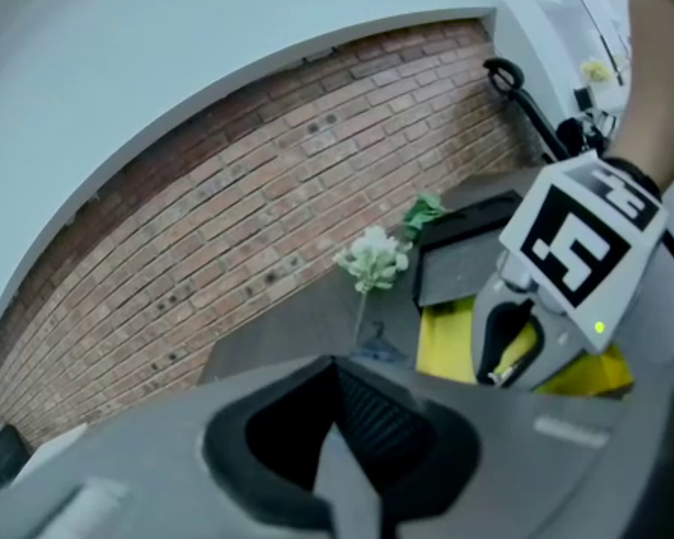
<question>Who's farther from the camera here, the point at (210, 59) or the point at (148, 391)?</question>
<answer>the point at (148, 391)</answer>
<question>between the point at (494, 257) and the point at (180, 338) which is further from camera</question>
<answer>the point at (180, 338)</answer>
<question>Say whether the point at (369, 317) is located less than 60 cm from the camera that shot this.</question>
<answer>yep</answer>
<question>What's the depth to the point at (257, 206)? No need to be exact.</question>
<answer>69 cm</answer>
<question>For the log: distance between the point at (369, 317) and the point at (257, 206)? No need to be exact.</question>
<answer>50 cm</answer>
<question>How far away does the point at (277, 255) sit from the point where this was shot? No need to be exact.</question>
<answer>75 cm</answer>
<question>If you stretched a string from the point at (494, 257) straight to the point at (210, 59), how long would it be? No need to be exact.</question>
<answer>82 cm</answer>
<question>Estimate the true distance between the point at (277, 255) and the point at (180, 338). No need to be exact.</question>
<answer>49 cm</answer>
